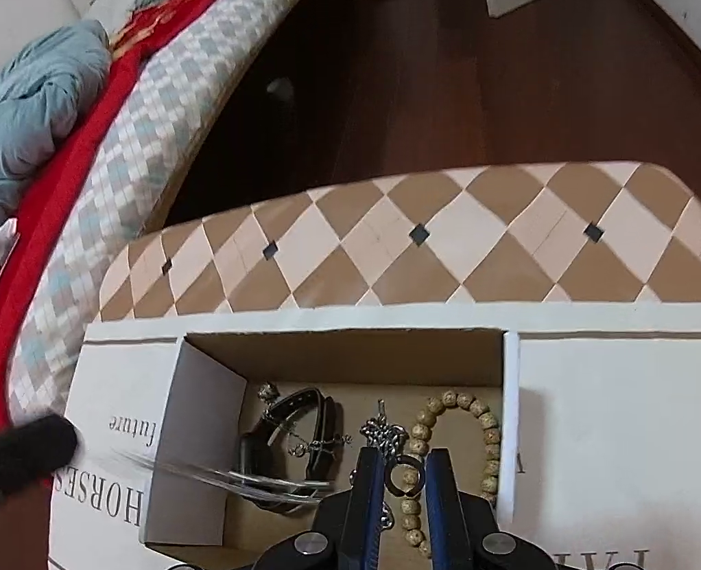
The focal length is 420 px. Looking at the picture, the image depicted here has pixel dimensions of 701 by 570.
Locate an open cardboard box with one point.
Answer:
(201,408)

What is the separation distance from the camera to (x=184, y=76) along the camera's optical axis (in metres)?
0.658

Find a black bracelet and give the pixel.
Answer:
(297,415)

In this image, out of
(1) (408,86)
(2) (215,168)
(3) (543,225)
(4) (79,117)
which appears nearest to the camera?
(3) (543,225)

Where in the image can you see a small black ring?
[405,479]

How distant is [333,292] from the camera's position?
29.6 centimetres

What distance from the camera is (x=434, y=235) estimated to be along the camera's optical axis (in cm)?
29.1

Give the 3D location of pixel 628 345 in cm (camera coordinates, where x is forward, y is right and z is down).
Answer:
(20.7, 16.1, 3.1)

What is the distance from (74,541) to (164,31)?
3.402 ft

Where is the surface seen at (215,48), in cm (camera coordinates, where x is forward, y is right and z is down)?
(71.8, -27.8, -47.6)

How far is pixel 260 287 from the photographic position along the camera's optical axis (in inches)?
12.73

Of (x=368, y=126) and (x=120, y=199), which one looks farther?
(x=368, y=126)

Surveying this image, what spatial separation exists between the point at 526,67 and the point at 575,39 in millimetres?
287

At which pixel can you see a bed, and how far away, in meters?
(84, 113), 0.646 meters

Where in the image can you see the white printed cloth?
(647, 436)

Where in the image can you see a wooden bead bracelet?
(490, 428)

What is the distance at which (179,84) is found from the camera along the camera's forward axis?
64.7 centimetres

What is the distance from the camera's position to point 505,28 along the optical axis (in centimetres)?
123.8

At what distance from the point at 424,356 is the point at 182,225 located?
30.9 centimetres

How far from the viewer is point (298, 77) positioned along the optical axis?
4.692 feet

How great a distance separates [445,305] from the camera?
0.857ft

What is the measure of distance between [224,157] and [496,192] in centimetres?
118.3

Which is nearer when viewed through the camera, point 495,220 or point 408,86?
point 495,220
